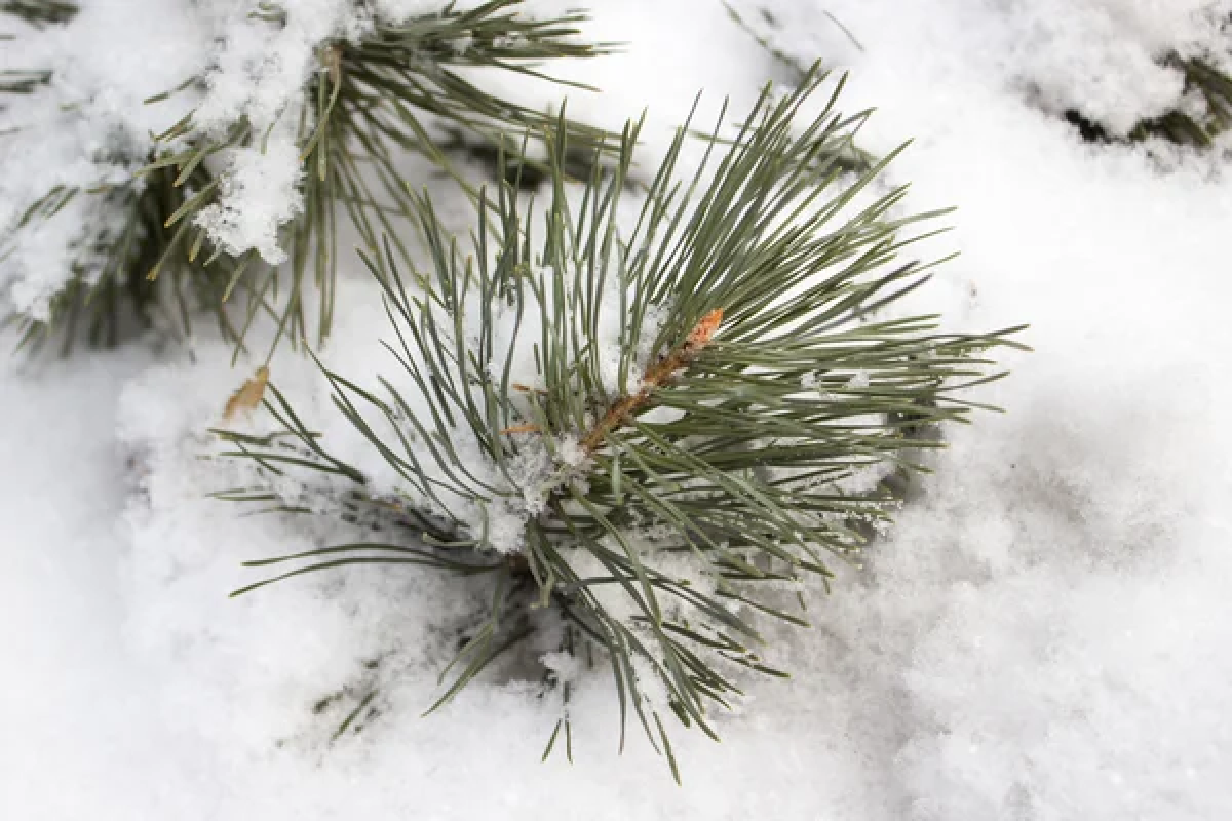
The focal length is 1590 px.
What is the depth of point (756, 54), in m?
0.365
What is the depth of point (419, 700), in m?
0.333
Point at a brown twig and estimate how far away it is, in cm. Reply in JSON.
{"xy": [656, 380], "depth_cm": 28.3}
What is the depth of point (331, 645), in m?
0.332
